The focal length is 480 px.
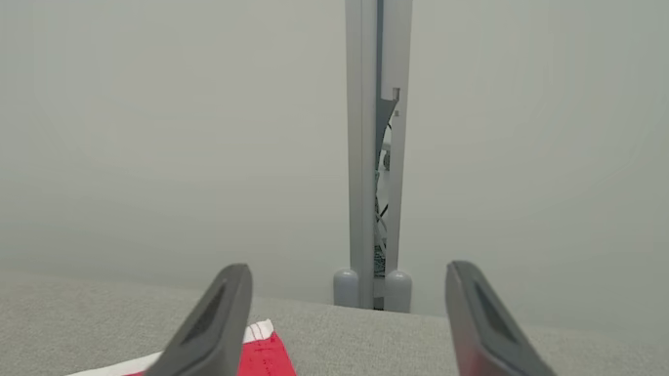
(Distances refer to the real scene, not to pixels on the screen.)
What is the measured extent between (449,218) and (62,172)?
0.568m

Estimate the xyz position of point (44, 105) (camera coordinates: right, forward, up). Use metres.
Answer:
(-0.407, 0.690, 0.114)

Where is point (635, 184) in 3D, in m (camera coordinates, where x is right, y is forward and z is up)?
(0.361, 0.574, 0.005)

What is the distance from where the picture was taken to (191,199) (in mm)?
703

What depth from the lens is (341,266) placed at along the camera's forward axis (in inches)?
27.74

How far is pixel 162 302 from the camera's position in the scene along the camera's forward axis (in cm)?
43.0

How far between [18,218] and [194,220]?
1.009 ft

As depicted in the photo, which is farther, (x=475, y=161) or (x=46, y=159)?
(x=46, y=159)

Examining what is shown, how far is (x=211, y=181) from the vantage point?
686mm

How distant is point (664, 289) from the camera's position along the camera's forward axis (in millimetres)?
613

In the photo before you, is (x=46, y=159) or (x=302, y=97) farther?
(x=46, y=159)

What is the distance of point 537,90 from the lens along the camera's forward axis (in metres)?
0.563

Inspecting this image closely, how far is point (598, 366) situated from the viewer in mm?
337

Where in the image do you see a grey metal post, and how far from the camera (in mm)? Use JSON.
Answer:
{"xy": [363, 90], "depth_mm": 607}

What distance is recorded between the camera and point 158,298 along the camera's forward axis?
0.440m

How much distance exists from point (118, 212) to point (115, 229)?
3.2cm

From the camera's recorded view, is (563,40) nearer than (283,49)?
Yes

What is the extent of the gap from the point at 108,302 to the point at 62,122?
0.377m
